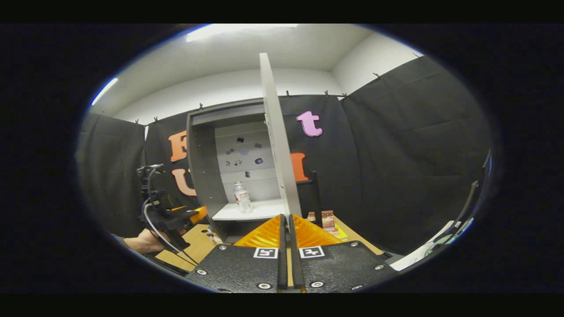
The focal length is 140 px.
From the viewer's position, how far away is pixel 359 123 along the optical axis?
0.30 m

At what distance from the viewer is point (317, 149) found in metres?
0.32

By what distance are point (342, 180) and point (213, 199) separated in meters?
0.28

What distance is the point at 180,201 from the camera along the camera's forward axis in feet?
1.02

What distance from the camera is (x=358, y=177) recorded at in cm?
32.2

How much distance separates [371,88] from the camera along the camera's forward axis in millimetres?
238

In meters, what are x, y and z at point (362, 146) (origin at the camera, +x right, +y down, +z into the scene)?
(0.201, -0.045, 0.309)

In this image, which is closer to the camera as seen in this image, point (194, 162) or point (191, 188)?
point (194, 162)

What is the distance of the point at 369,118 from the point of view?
27.3 centimetres

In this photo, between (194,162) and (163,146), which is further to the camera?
(163,146)

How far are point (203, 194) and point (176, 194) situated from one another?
0.24 metres

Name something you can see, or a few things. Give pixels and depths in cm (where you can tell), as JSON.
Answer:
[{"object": "door", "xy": [277, 141]}, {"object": "bottle", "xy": [241, 198], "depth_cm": 19.0}, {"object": "small brown box", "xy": [327, 219], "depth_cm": 23.3}]

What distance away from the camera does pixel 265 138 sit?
259 millimetres

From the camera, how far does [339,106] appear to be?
0.32 m

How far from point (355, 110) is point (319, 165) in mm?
188

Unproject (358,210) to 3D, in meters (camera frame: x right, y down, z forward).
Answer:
(0.206, 0.150, 0.323)

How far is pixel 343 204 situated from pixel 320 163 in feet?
0.45
